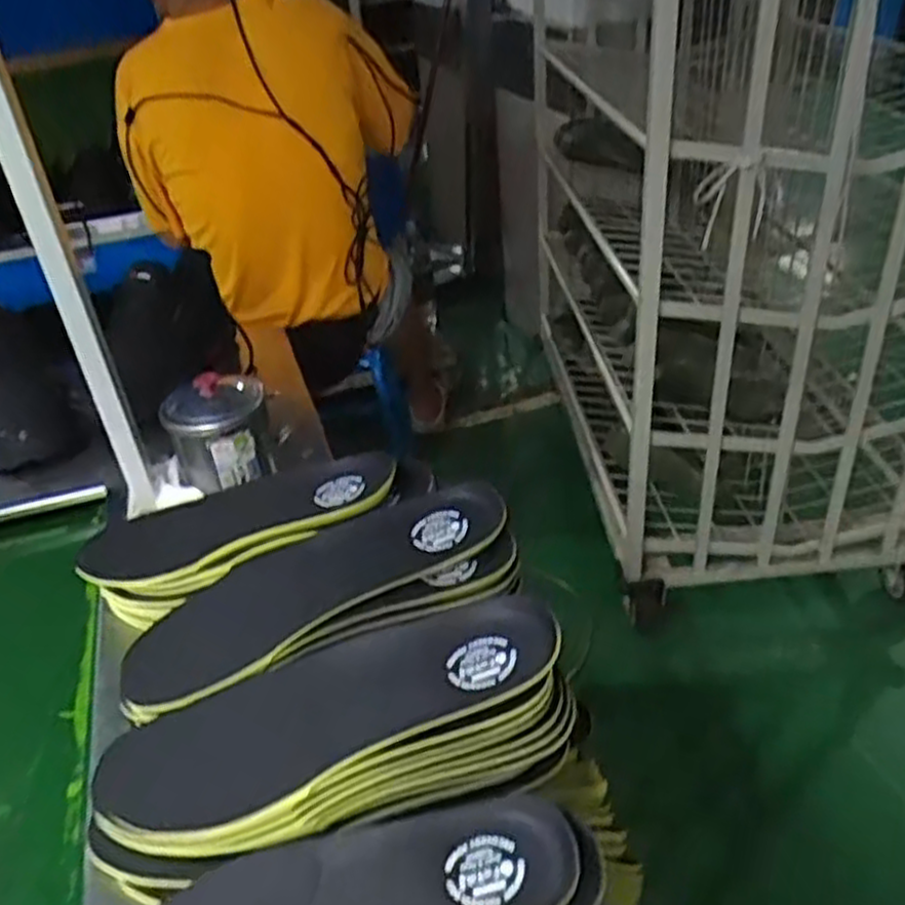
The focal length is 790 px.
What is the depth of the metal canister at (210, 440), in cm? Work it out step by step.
Edges: (202, 374), (238, 486)
Actual size ≈ 11.5 cm
Size in the image = √((238 - 202)² + (486 - 374)²) = 118 px
Depth = focal length · actual size / size in the image = 790 · 11.5 / 118 = 77.0 cm
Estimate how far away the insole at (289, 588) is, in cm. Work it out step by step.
Edges: (120, 690), (494, 487)
Actual size ≈ 31.0 cm
Size in the image = √((494 - 120)² + (690 - 487)²) = 426 px
Depth = focal length · actual size / size in the image = 790 · 31.0 / 426 = 57.5 cm
